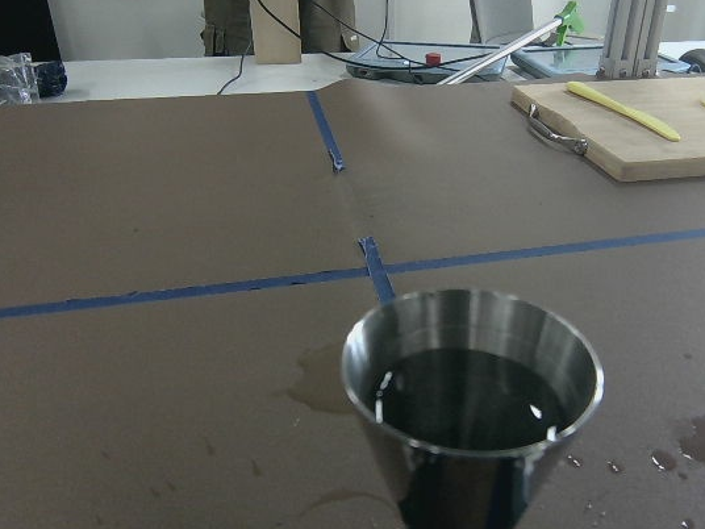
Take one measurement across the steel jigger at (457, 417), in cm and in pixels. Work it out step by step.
Physical span ≈ 4.6 cm
Edge pixels: (375, 454), (596, 355)
Span in the image = √((596 − 375)² + (454 − 355)²) = 242 px
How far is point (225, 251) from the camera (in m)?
0.380
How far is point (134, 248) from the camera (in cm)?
38.2
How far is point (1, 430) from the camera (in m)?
0.250
